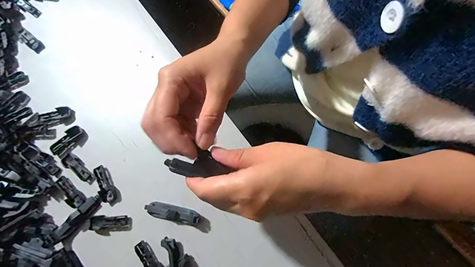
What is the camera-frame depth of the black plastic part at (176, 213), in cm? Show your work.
Edges: (144, 206), (201, 219)
Physical span across the view ≈ 7.3 cm
Span in the image = √((201 − 144)² + (219 − 206)²) = 58 px
Focal length ≈ 240 px
Distance from the camera = focal length × physical span ÷ span in the image = 240 × 7.3 ÷ 58 = 30.2 cm
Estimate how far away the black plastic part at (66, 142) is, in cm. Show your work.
Edges: (54, 155), (81, 128)
Physical span across the view ≈ 5.5 cm
Span in the image = √((81 − 54)² + (155 − 128)²) = 38 px
Distance from the camera = focal length × physical span ÷ span in the image = 240 × 5.5 ÷ 38 = 34.7 cm
